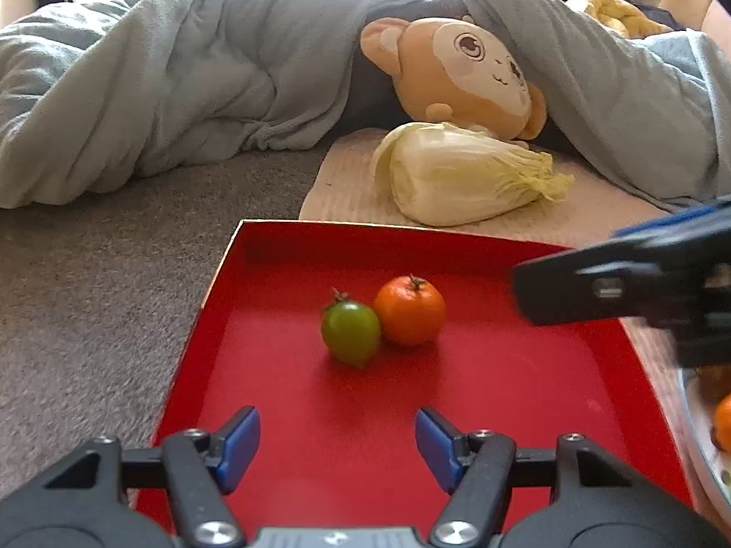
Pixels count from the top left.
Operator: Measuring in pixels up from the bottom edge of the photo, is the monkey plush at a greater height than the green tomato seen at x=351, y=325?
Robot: yes
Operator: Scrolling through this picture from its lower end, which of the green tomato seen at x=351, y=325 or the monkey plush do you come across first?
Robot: the green tomato
